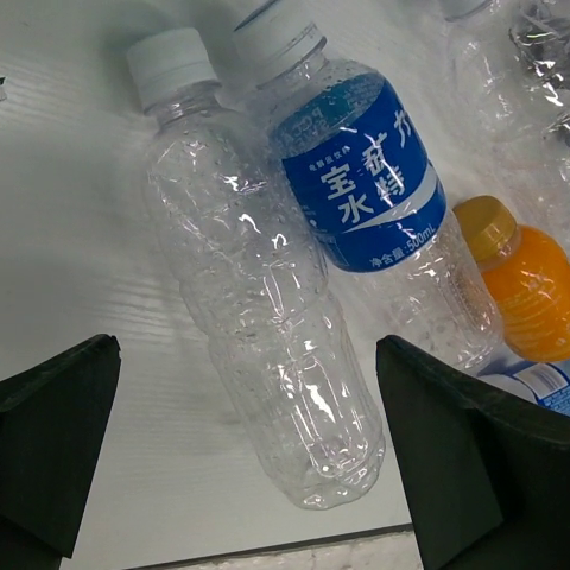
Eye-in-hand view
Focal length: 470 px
<question>Poking the blue-labelled bottle seen at [342, 135] so it drifts toward the orange bottle seen at [551, 311]: right or left side, as the camera sees it?</question>
<answer>left</answer>
<question>Packing a shelf left to right in the order shown in the photo, does the orange bottle seen at [551, 311] go in before or after the white cap seen at [169, 62]?</question>
<answer>after</answer>
<question>Which is safer from a crop that removes the bottom part of the photo, the blue-labelled bottle seen at [342, 135] or the white-capped bottle seen at [264, 252]?</question>
<answer>the blue-labelled bottle</answer>
<question>If the white cap seen at [169, 62] and the orange bottle seen at [551, 311] swapped places, would the white cap seen at [169, 62] end up closer to the camera than it is now?</question>
<answer>no</answer>
<question>With left and right reversed by mistake, which of the white-capped bottle seen at [264, 252] or the white cap seen at [169, 62] would be picked as 'the one on the right'?</question>
<answer>the white cap</answer>
